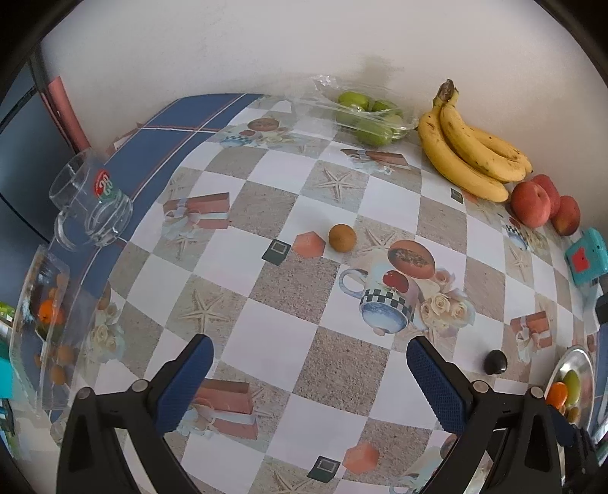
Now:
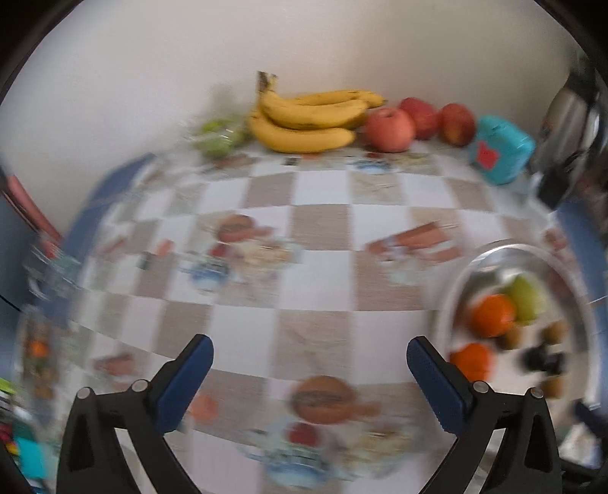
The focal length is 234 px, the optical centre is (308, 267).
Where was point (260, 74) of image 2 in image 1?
[450, 83]
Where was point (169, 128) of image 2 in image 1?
[291, 75]
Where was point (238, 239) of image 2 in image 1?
[418, 276]
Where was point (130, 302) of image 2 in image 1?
[242, 306]
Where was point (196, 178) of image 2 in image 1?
[347, 160]
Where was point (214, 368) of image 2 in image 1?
[383, 419]
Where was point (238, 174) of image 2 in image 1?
[406, 184]
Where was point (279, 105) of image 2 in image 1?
[464, 131]
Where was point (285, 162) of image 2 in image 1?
[451, 193]
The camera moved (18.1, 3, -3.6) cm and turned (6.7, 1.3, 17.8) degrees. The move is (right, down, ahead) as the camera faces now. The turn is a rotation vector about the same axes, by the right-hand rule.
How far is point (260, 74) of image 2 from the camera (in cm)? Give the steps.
Same point in image 1: (450, 83)
Lens distortion: too large to triangulate
Estimated depth: about 26.7 cm
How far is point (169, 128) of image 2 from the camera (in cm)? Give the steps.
Same point in image 1: (291, 75)
Lens distortion: too large to triangulate
Estimated depth: about 39.9 cm
